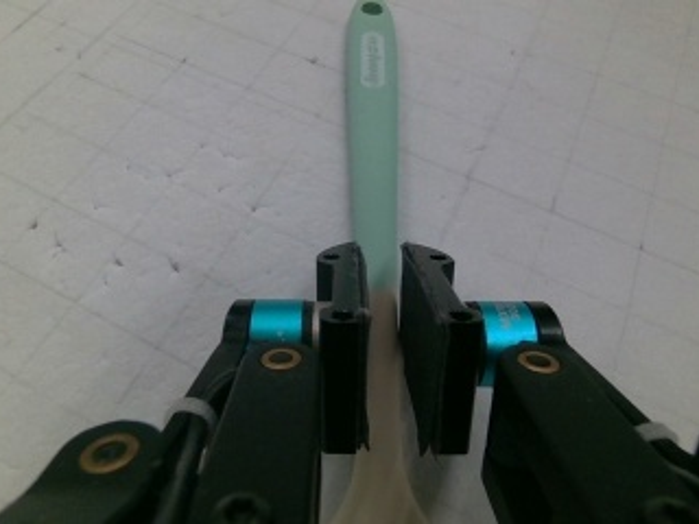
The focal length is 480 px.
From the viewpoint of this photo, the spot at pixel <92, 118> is 14 centimetres away.
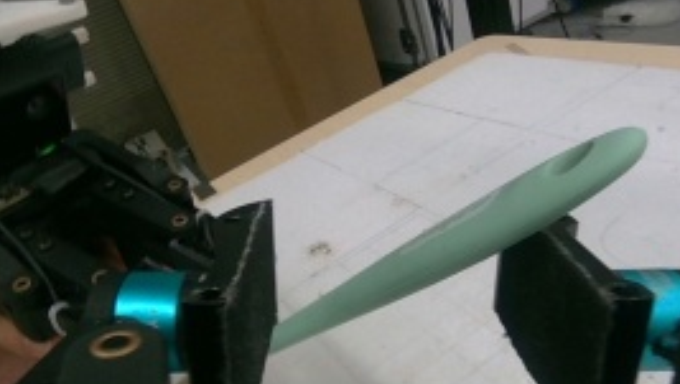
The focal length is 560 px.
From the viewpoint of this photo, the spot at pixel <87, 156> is 20 centimetres away.
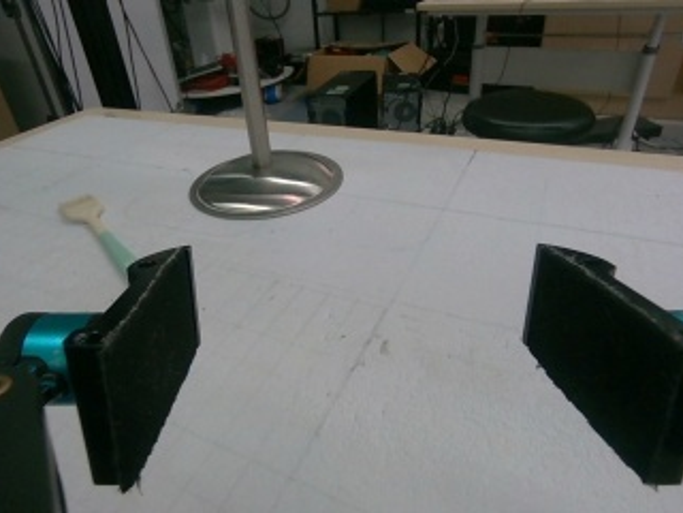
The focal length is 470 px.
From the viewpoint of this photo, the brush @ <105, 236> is 38 centimetres away.
